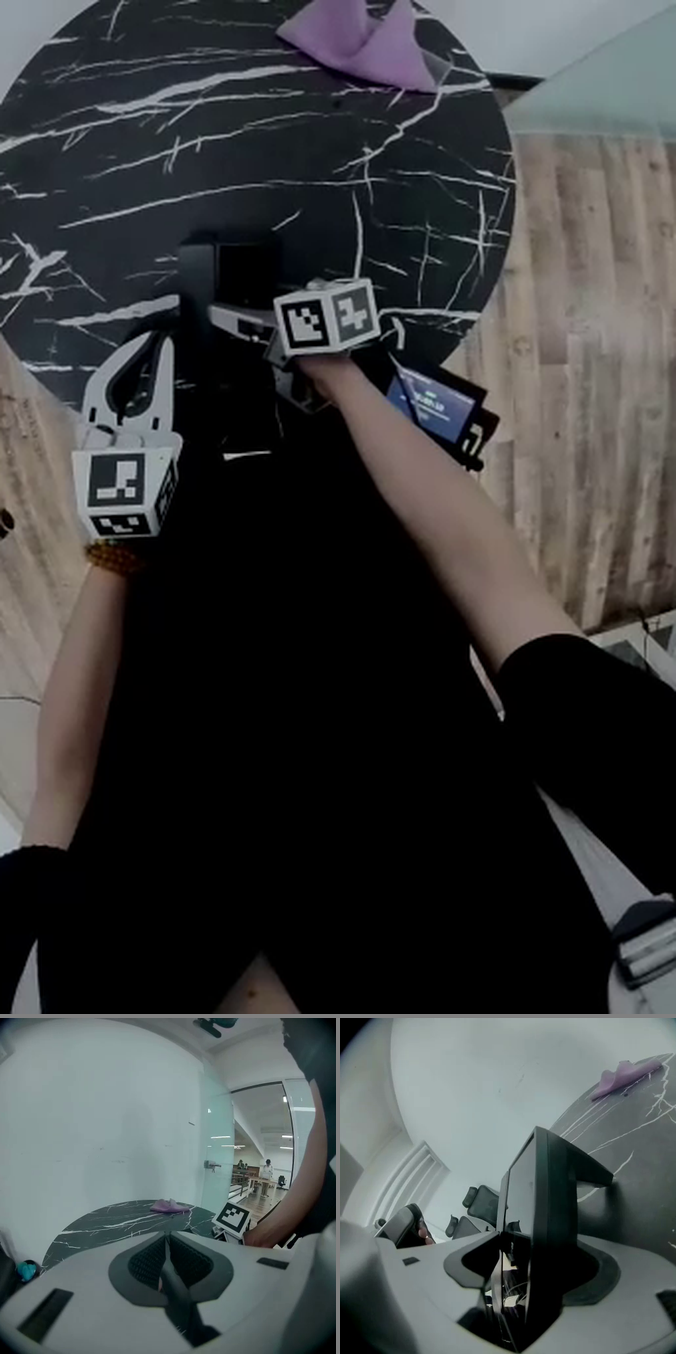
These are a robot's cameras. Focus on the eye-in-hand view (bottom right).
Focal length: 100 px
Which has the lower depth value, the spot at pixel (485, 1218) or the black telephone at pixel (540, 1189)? Closer: the black telephone at pixel (540, 1189)
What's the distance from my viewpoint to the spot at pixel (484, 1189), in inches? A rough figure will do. The depth is 60 in.
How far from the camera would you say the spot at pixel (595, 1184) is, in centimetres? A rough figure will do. 9 cm or so.
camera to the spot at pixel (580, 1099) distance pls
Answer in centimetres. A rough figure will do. About 27 cm from the camera.
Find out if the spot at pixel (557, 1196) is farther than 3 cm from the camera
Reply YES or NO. YES
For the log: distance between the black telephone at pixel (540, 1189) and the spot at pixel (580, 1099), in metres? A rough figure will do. About 0.52 m apart.
